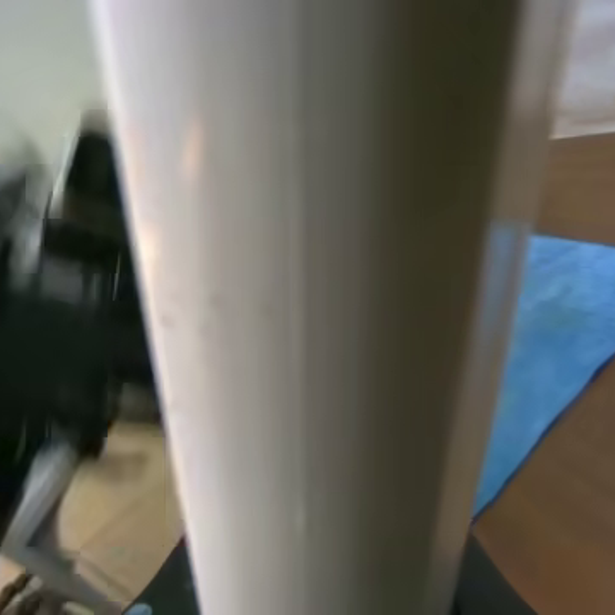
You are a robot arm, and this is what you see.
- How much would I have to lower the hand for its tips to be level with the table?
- 29.0 cm
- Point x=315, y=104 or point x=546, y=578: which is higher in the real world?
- point x=315, y=104
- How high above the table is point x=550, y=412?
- 0.0 cm
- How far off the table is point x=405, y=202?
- 33.0 cm
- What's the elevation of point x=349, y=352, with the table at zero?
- 32.3 cm
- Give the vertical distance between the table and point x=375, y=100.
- 33.7 cm
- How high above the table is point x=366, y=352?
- 32.2 cm
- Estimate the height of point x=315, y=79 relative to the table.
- 34.1 cm
